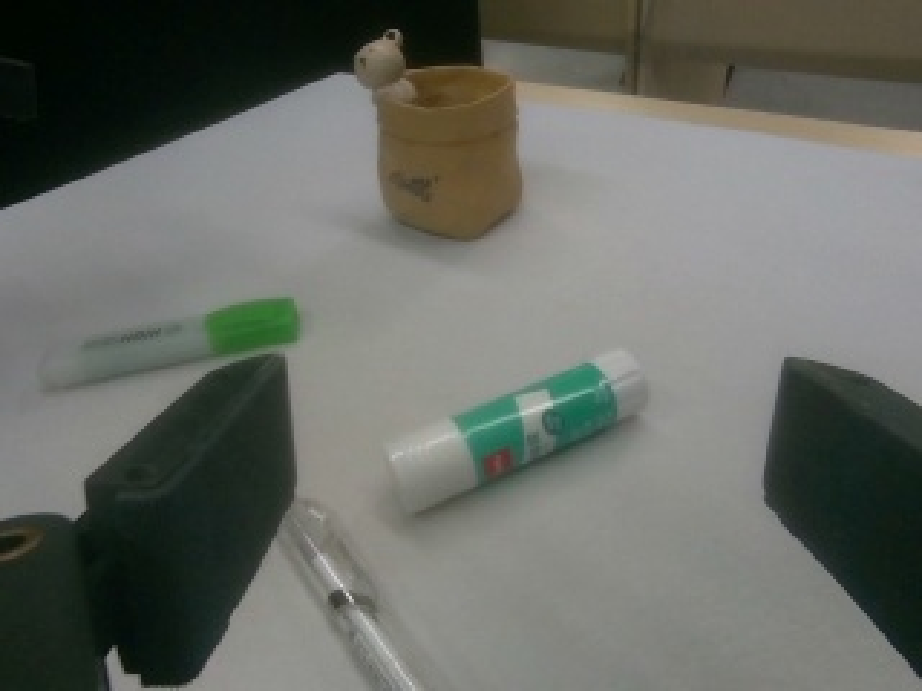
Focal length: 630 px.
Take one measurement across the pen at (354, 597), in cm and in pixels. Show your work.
True size ≈ 1.4 cm
Endpoints: (329, 612), (372, 588)
Size in the image = √((372 − 329)² + (612 − 588)²) = 49 px
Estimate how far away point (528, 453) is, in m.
0.216
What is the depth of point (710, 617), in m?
0.178
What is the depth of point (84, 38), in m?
0.883
